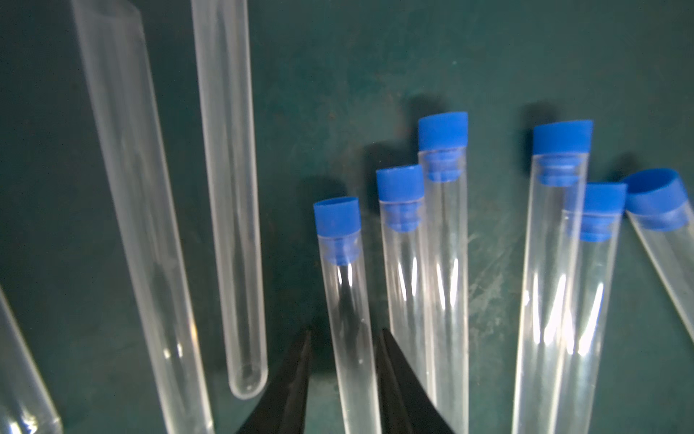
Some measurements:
> how much the gripper must go left-right, up-down and front-back for touching the outermost stoppered tube at [343, 286]?
A: 0.000m to the left, 0.028m up, 0.003m forward B: 0.000m to the left, 0.028m down, 0.003m forward
A
